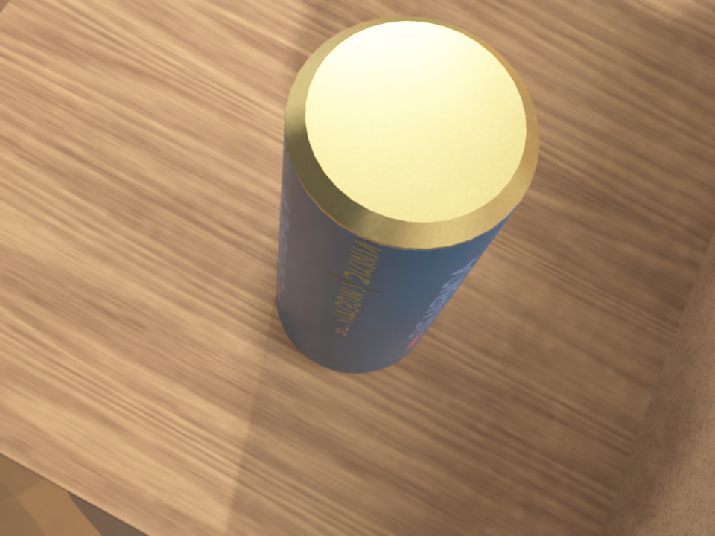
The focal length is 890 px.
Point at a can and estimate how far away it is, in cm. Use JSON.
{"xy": [394, 184], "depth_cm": 17.4}
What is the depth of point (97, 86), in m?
0.321
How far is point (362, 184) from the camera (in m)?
0.173
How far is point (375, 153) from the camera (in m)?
0.176
